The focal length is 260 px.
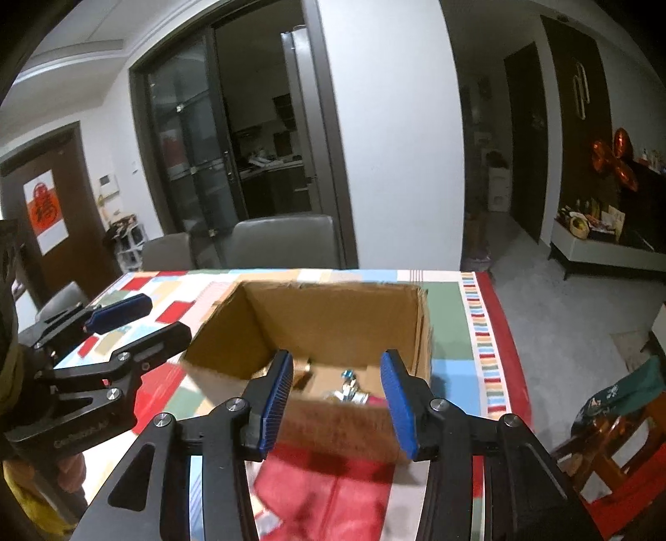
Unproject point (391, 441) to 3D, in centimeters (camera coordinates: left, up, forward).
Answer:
(-4.7, -13.5, 19.1)

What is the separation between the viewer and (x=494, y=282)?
5.431ft

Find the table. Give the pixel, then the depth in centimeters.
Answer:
(454, 316), 42.9 centimeters

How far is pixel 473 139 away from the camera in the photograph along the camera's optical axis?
2.74m

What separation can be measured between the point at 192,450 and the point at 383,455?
0.22 meters

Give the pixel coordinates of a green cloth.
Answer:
[630,389]

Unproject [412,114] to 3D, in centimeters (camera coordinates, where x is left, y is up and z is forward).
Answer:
(-35.4, 80.6, 96.6)

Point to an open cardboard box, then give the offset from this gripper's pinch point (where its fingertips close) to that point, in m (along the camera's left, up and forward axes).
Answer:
[333, 321], offset (0.005, -0.007, 0.193)

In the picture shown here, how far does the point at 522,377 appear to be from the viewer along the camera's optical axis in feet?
0.93

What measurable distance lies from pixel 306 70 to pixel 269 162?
2.51 meters

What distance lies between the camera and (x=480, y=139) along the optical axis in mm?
2705

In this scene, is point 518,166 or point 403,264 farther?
point 518,166

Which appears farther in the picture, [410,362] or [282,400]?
[410,362]

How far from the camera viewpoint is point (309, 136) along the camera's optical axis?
136.1cm

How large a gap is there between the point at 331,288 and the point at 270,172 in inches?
138.00

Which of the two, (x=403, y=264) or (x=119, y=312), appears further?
(x=403, y=264)

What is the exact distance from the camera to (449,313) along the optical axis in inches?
17.33

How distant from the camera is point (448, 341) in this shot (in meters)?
0.39

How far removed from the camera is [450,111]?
90.4 cm

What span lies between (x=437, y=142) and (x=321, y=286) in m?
1.11
